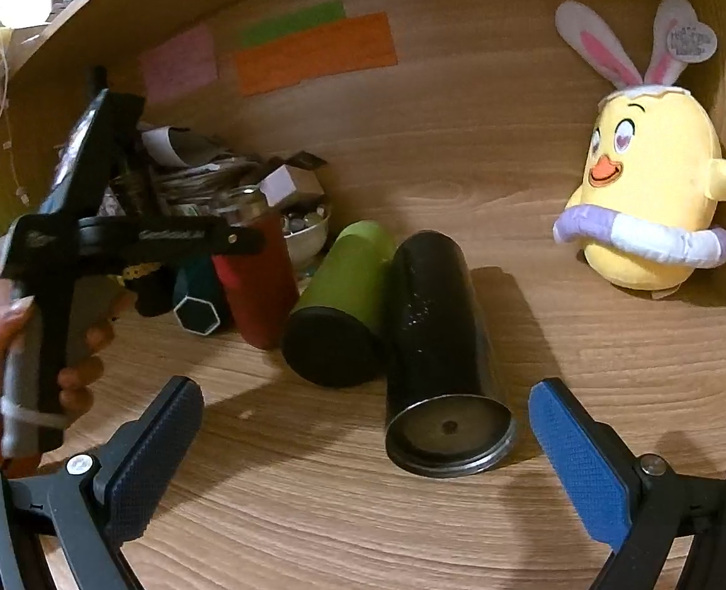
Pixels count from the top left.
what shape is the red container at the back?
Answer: a tall cylinder
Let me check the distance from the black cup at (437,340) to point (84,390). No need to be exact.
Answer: 8 in
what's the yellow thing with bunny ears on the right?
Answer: it's a plush chick toy with an orange beak.
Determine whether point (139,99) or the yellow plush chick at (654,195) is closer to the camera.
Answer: Point (139,99)
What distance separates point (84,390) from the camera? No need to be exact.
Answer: 7 in
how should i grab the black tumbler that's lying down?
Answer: close the jaws around its sides from either side, and grip firmly since it's smooth and could roll.
